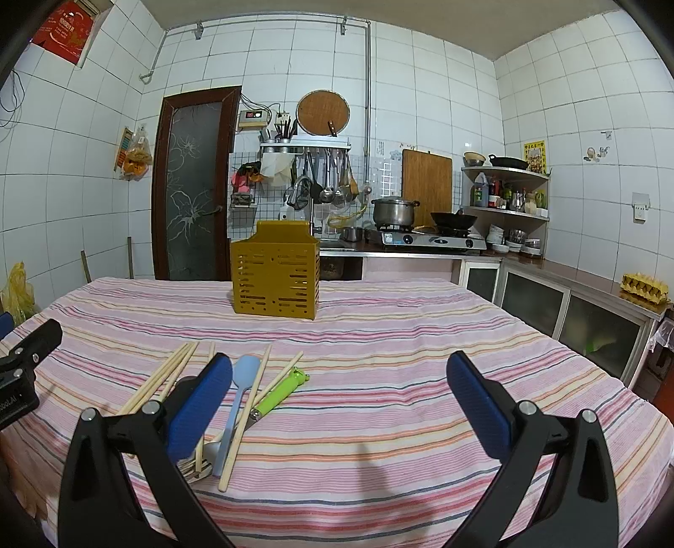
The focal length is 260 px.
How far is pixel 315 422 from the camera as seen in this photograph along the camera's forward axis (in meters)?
0.207

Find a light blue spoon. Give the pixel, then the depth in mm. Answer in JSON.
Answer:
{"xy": [236, 405], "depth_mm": 217}

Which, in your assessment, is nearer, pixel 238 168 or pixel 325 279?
pixel 325 279

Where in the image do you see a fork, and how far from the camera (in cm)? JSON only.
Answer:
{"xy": [196, 464], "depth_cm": 13.6}

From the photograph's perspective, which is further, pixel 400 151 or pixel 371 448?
pixel 400 151

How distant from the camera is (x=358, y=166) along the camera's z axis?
1673 mm

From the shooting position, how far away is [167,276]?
1669 millimetres

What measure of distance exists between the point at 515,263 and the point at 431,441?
1.481 metres

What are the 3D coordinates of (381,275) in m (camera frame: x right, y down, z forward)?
(0.224, -0.005, 1.329)

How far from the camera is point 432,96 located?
64.37 inches

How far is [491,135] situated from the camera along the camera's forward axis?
178.4 cm

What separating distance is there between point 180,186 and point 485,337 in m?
1.949

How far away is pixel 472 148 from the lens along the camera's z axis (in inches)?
70.26

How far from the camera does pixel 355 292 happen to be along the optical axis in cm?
57.0

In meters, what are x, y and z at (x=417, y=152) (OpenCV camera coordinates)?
(0.588, -0.920, 1.710)

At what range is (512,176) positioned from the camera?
1556 millimetres

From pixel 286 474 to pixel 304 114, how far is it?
6.157ft

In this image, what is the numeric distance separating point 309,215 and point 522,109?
6.884 ft

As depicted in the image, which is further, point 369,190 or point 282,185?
point 369,190
